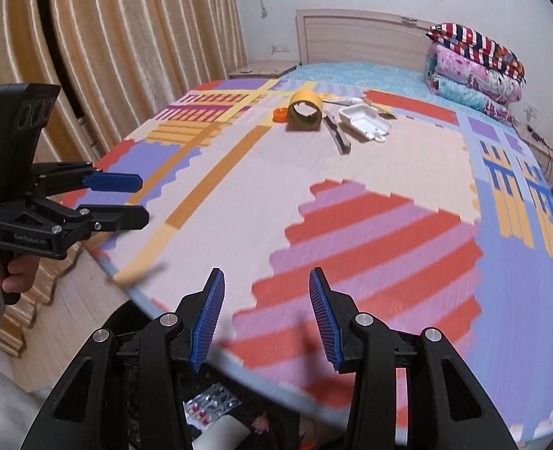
Quick one: the point at pixel [280, 114] or the spot at [131, 211], which is farther out from the camera?
=> the point at pixel [280, 114]
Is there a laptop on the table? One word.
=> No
Checking: how far is the dark strip at pixel [338, 133] from my camera right now?
=> approx. 23.9 cm
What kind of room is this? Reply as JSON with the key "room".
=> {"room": "bedroom"}
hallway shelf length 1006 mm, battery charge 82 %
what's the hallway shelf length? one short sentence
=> The hallway shelf is 1006 mm long.
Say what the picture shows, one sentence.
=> Black gripper fingers are in front of a table with a colourful striped cover, with a few small items at its far end and a bed with stacked pillows behind.
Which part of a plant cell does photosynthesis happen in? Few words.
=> The chloroplasts
